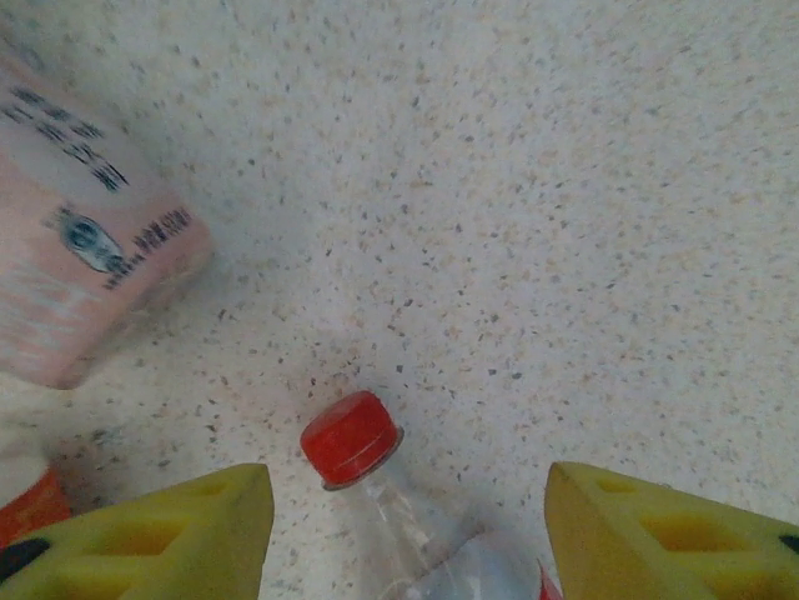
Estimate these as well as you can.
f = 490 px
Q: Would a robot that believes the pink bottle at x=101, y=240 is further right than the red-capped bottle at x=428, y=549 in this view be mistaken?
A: yes
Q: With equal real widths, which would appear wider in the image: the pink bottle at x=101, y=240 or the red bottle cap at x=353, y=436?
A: the pink bottle
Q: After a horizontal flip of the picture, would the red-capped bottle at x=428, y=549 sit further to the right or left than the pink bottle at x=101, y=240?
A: left
